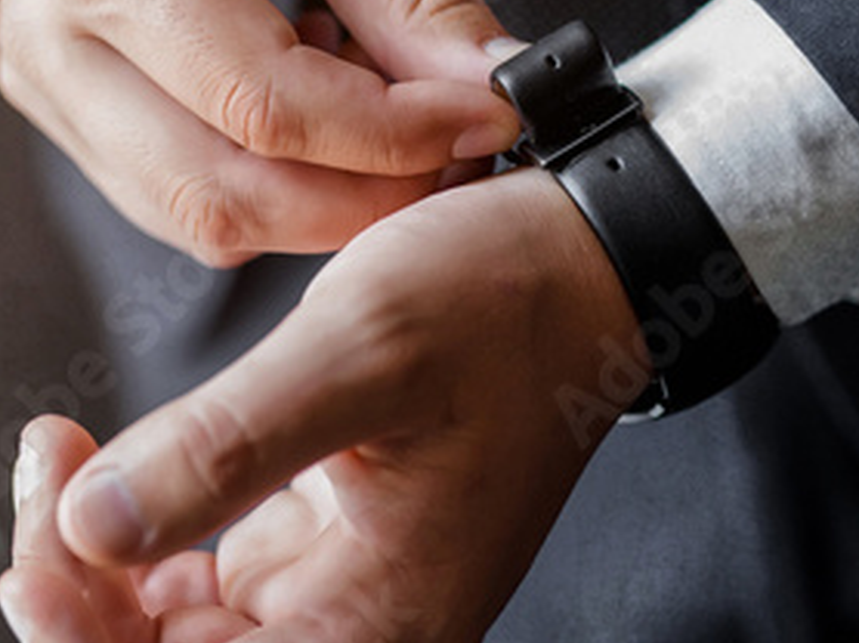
**Which one is more distant from the lens: the spot at pixel x=427, y=641 or the spot at pixel x=857, y=511? Return JSON.**
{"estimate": "spot at pixel x=857, y=511"}

**Which one is more distant from the lens: the spot at pixel x=211, y=295 or the wristwatch at x=641, y=217? Return JSON.**
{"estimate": "spot at pixel x=211, y=295"}

**Find the distance between the spot at pixel x=118, y=496 and the camera. [centimeters] Return JSON.**
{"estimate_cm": 32}

**What's the spatial distance between the wristwatch at x=641, y=217 and the spot at pixel x=211, y=295? [centimeters] Return JSON.**
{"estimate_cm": 13}

**Tell me the distance between the spot at pixel x=118, y=496 and the spot at pixel x=427, y=641. [centimeters] Return JSON.**
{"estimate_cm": 7}

